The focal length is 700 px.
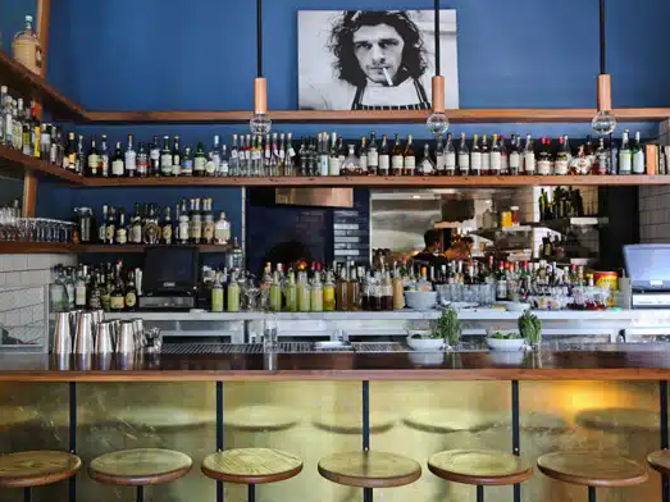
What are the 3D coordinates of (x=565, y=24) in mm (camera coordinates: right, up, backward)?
(1934, 1899, -5913)

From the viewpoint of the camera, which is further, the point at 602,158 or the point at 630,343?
the point at 602,158

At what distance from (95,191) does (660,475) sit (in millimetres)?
4500

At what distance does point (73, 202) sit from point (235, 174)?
136cm

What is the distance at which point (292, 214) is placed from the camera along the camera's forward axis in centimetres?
609

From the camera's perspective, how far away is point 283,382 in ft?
10.3

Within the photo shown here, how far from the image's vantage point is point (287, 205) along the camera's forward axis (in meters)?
6.04

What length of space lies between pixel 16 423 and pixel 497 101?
4.41 metres

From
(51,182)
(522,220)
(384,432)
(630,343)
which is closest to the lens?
(384,432)

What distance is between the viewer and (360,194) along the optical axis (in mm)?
6341

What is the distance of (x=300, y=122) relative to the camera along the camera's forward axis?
224 inches

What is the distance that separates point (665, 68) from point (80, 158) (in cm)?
485

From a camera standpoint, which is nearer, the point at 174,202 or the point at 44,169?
the point at 44,169

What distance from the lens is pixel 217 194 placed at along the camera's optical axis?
572 cm

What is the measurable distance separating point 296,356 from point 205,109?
10.3 feet

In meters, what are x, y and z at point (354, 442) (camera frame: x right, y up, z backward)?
(0.09, -0.87, -3.16)

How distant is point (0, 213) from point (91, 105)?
2.00m

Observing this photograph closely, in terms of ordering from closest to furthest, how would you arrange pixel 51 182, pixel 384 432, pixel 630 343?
pixel 384 432 < pixel 630 343 < pixel 51 182

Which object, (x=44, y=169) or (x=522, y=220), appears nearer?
(x=44, y=169)

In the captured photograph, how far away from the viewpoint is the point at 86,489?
10.3ft

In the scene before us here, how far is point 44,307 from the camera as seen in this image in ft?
11.5

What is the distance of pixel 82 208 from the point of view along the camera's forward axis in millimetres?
5551

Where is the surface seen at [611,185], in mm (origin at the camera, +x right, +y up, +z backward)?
(2289, 546, -5841)
